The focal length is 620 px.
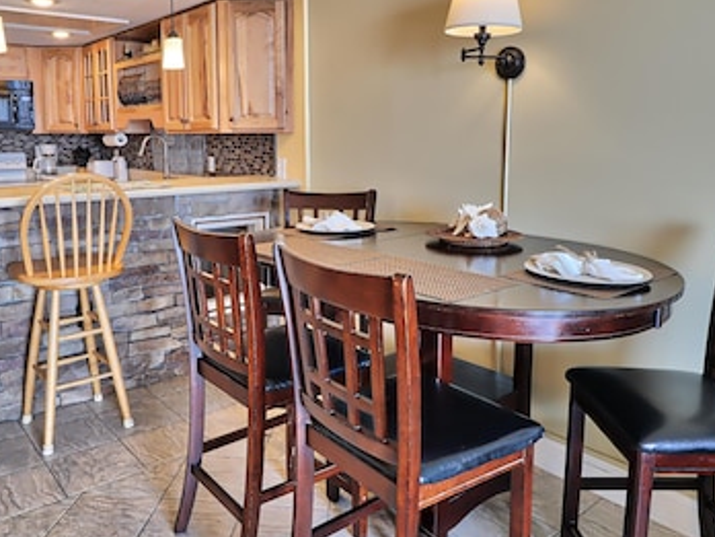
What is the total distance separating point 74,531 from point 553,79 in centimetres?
226

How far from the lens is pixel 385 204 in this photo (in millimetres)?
3080

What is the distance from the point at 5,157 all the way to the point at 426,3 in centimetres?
423

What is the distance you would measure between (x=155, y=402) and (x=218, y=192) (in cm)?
110

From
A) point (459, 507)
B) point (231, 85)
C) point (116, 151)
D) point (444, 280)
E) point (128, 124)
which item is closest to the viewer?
point (444, 280)

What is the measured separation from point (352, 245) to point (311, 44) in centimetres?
173

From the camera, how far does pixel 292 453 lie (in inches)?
82.0

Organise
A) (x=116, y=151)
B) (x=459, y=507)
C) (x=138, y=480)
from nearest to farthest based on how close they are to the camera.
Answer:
(x=459, y=507) < (x=138, y=480) < (x=116, y=151)

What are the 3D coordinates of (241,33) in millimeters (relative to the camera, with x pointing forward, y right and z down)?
(3434, -670, -1351)

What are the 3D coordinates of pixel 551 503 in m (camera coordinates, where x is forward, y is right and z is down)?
(2.32, 0.67, 0.80)

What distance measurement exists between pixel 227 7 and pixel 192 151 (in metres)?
1.35

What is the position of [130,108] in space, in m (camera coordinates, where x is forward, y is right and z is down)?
(4.43, -1.69, -1.19)

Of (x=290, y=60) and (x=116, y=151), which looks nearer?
(x=290, y=60)

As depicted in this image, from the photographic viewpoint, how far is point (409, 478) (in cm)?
129

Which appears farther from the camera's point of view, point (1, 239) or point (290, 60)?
point (290, 60)

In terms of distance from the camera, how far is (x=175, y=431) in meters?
2.72

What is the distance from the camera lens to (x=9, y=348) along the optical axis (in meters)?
2.72

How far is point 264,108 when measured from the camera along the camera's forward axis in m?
3.49

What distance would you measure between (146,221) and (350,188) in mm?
1063

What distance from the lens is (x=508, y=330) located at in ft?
4.54

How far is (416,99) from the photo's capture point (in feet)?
9.25

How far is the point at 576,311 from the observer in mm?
1369

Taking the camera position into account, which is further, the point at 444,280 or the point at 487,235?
the point at 487,235
